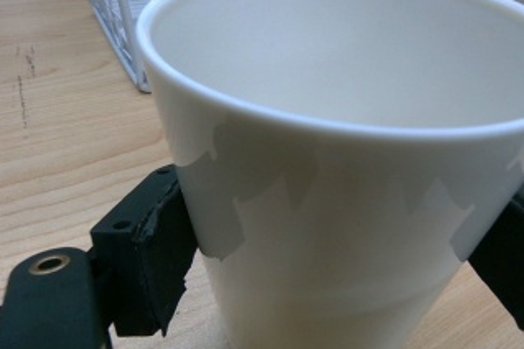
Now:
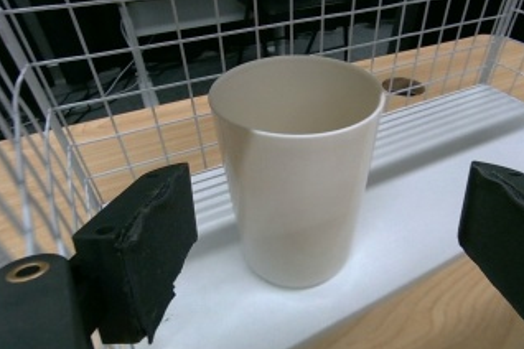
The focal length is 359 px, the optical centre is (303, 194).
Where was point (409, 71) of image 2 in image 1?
out of view
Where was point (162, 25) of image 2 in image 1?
out of view
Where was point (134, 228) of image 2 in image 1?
on the gripper
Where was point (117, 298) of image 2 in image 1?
on the gripper
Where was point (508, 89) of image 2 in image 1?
out of view
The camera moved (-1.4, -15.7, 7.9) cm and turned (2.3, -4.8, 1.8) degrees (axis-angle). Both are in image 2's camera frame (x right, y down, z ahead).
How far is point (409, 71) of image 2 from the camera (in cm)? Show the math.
Match in image 1: out of view, so can't triangulate
Estimated depth ≈ 44.6 cm
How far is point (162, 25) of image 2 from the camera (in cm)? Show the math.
Match in image 1: out of view, so can't triangulate
Estimated depth ≈ 163.4 cm
